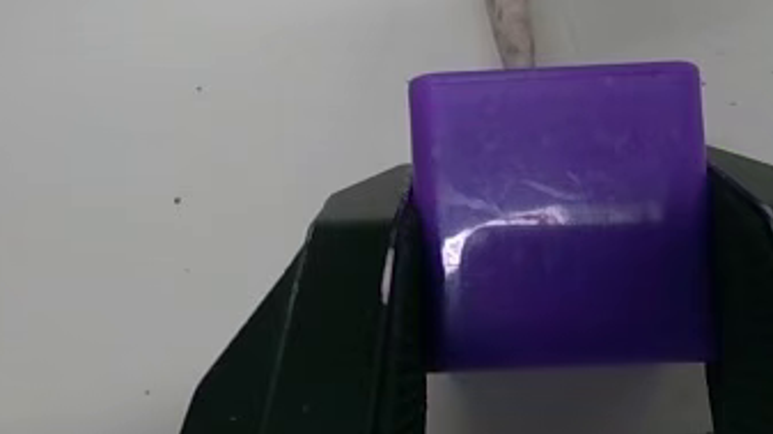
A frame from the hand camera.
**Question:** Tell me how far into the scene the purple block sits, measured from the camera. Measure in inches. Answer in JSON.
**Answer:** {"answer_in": 3.3}

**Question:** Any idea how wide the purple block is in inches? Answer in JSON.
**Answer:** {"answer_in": 1.0}

